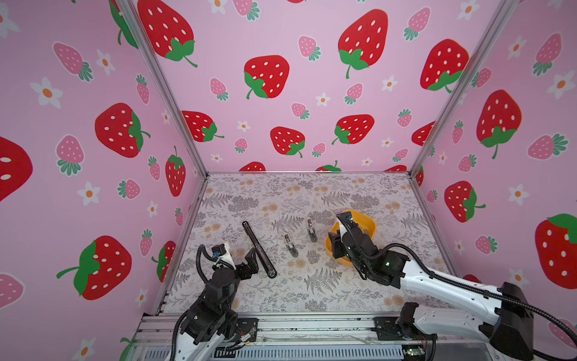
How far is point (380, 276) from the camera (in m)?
0.545
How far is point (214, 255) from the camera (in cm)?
64.1
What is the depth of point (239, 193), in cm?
114.9
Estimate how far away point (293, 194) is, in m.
1.145
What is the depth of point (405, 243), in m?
0.969
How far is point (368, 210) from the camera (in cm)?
108.1
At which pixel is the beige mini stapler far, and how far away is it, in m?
(311, 230), 0.987 m
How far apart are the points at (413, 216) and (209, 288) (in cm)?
93.8
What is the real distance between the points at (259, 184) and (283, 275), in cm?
51.0
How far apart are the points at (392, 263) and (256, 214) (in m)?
0.681
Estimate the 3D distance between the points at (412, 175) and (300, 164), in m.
0.647
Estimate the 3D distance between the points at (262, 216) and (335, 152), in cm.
51.0
